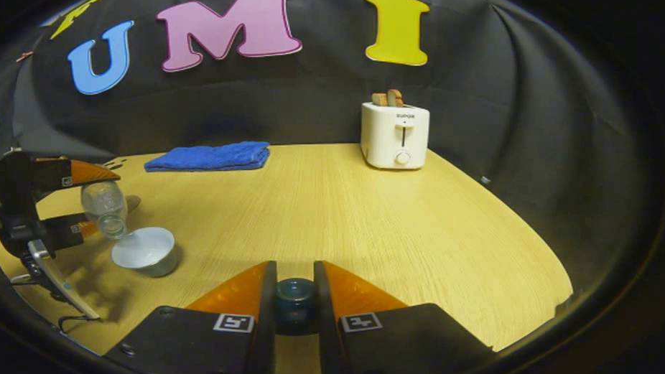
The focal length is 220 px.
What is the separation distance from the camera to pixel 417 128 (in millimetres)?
413

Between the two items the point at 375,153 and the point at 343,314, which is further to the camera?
the point at 375,153

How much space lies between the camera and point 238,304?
3.11 inches

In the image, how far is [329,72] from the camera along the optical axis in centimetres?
47.5

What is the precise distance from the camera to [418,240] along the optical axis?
0.257 meters

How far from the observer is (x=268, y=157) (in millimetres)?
523

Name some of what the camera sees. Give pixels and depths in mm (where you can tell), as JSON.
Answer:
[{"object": "tabletop", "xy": [393, 226], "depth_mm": 285}, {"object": "white toaster", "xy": [395, 135], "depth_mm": 424}, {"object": "teacup lid", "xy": [296, 301], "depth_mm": 99}, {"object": "folded blue cloth", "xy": [210, 156], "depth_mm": 495}, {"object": "bottle", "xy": [105, 208]}]

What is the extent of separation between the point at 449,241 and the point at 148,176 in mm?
660

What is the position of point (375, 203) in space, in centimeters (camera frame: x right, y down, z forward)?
(6.8, 2.9, 33.8)

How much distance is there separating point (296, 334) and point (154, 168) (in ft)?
1.937

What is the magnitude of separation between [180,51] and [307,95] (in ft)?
1.259

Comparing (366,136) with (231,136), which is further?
(231,136)

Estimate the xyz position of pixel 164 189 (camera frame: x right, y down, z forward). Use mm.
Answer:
(-347, 2, 353)

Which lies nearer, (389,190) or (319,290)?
(319,290)

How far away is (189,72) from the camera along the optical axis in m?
0.392

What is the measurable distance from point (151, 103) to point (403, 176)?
72.6 cm

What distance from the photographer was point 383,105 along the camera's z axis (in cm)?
45.7

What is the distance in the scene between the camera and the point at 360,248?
0.244 m
